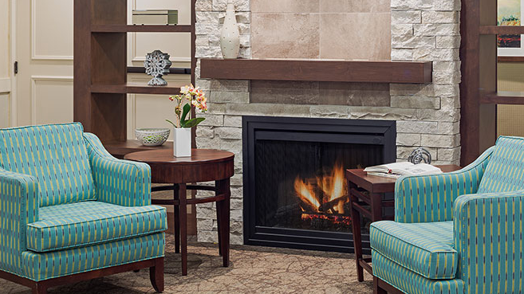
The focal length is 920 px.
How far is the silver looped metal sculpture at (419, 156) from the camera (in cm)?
517.2
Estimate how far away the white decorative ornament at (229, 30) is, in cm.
599.2
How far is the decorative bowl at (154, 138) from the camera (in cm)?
618.8
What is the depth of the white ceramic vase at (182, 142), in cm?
538.7
